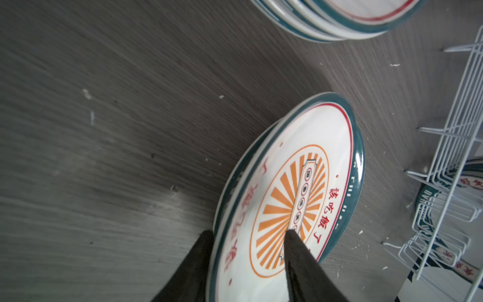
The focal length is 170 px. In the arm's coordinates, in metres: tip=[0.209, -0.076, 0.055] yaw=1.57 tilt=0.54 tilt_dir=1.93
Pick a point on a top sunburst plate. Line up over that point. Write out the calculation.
Top sunburst plate: pixel (303, 183)
Going straight down, the gripper lands at: (238, 229)
Offset right in the picture ≈ 0.070 m
Offset up in the picture ≈ 0.004 m
Picture right, in the arm's axes = (cos(yaw), sin(yaw)) = (cos(1.57), sin(1.57)) = (0.001, 1.000)
Picture up, in the arm's axes = (-sin(yaw), cos(yaw)) = (-1.000, 0.001)
Move = offset right × picture right + offset up × picture up = 0.070 × (0.001, 1.000) + 0.004 × (-1.000, 0.001) = (-0.004, 0.070) m
Target = tip + move = (0.209, -0.076) + (-0.004, 0.070) = (0.205, -0.006) m
Distance to move = √((-0.004)² + 0.070²) = 0.070 m
Lined up to begin with (within 0.02 m)? 0.070 ≥ 0.02, so no
